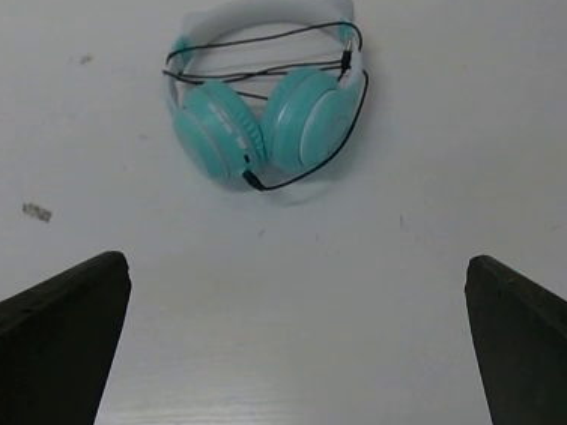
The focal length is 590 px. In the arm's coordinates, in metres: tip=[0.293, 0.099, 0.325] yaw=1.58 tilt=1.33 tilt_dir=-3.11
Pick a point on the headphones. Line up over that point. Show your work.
Headphones: pixel (301, 129)
Where the gripper would land: (367, 408)
Offset right in the image: about -0.039 m
Offset up in the image: about 0.195 m
Image right, in the arm's axes = (cos(yaw), sin(yaw)) = (cos(1.58), sin(1.58)) = (-0.009, 1.000)
Image up, in the arm's axes = (-sin(yaw), cos(yaw)) = (-1.000, -0.009)
Move = offset right * image right + offset up * image up = -0.039 * (-0.009, 1.000) + 0.195 * (-1.000, -0.009) = (-0.195, -0.041) m
Goal = tip + move = (0.293, 0.099) + (-0.195, -0.041) = (0.098, 0.058) m
Length of the move = sqrt((-0.195)^2 + (-0.041)^2) = 0.199 m
Lined up already (within 0.02 m)? 0.199 >= 0.02, so no
